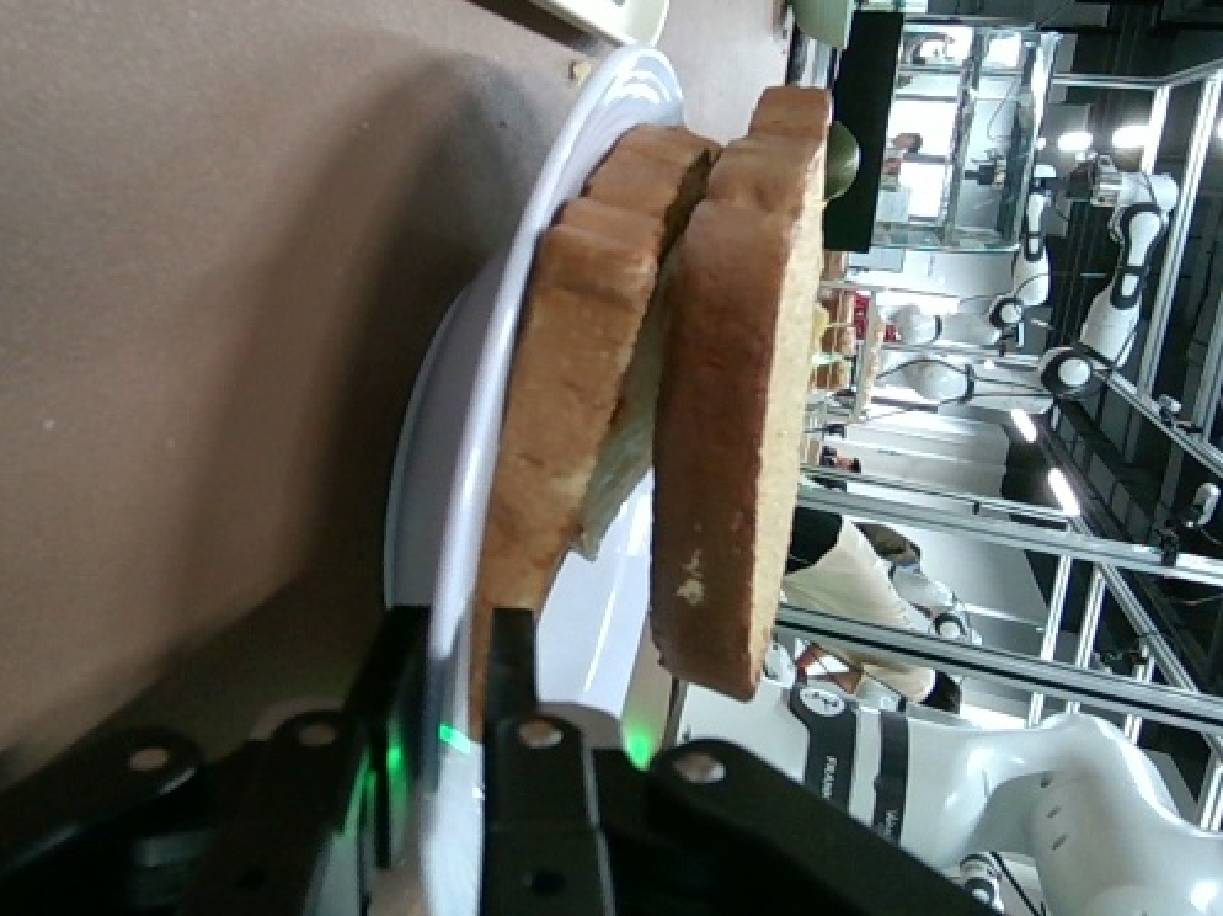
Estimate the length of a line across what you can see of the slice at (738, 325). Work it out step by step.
True size ≈ 13.0 cm
Edge pixels: (700, 683), (763, 96)
Apparent size = sqrt((763 - 700)^2 + (683 - 96)^2) = 590 px
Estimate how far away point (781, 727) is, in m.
0.769
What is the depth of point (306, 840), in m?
0.091
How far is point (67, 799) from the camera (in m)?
0.103
